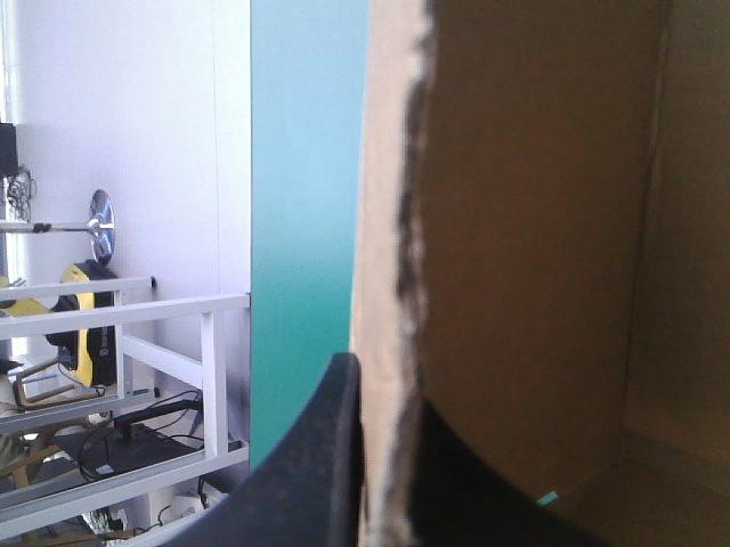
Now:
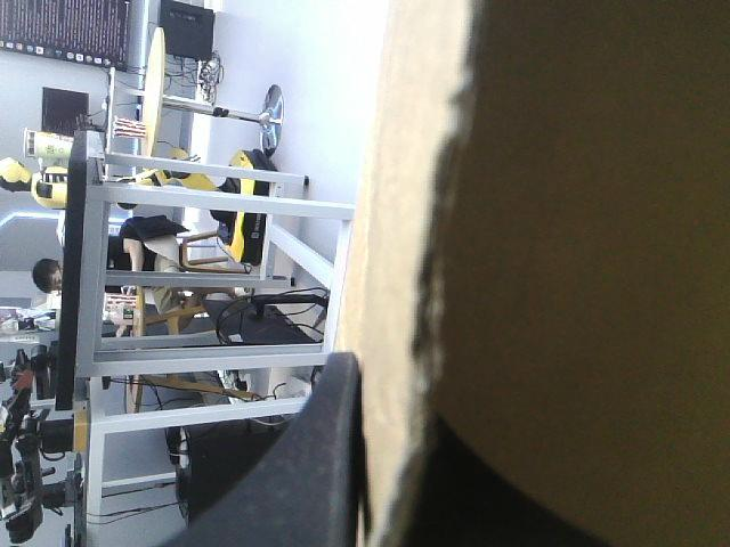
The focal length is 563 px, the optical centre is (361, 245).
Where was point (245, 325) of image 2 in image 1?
[113, 452]
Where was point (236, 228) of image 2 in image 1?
[80, 349]
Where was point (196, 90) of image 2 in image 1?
[6, 209]
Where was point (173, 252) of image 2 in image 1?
[7, 393]
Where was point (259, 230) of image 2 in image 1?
[108, 346]
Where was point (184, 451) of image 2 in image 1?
out of view
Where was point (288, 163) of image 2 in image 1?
[128, 267]
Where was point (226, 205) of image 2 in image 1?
[64, 326]
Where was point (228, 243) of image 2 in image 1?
[73, 367]
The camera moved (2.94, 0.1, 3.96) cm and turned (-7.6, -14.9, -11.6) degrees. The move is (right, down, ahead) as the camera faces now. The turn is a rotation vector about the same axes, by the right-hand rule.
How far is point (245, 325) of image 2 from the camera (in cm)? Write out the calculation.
In image 1: (113, 452)
Lens distortion: small
Corrected for the turn = (113, 452) rotated by (7.6, 14.9, 11.6) degrees = (253, 324)
Disparity in x = 253 − 245 = 8 px, too small to triangulate
Depth by eye ≈ 232.1 cm
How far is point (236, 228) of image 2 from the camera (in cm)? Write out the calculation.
In image 1: (80, 349)
Lens distortion: small
Corrected for the turn = (80, 349) rotated by (7.6, 14.9, 11.6) degrees = (240, 229)
Disparity in x = 240 − 236 = 4 px, too small to triangulate
Depth by eye ≈ 332.6 cm
